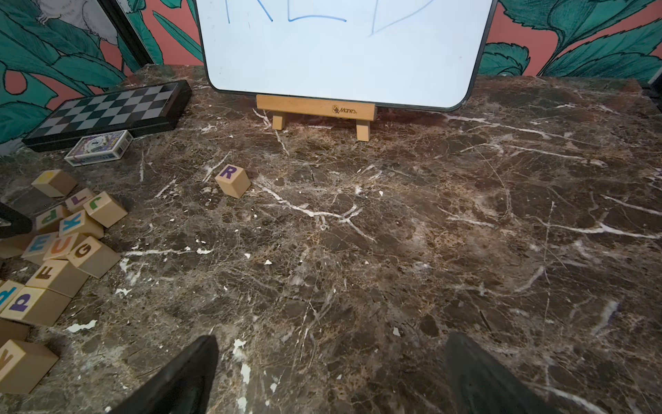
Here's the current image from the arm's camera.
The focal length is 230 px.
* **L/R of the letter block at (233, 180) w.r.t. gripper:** left
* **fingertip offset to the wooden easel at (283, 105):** 2.9 inches left, then 2.6 inches up, then 13.2 inches forward
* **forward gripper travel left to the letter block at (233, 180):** 9.2 inches
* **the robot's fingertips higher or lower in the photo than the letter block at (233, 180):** lower
